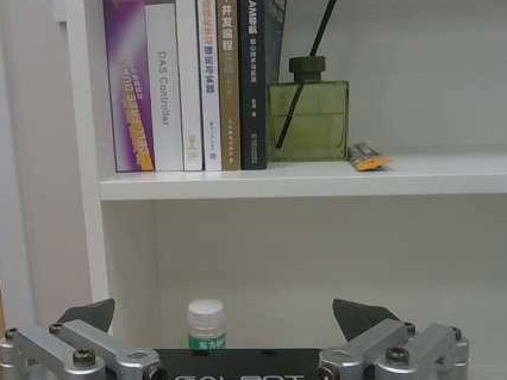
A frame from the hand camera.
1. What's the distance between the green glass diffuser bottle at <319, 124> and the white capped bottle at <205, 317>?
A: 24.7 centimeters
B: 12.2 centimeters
A
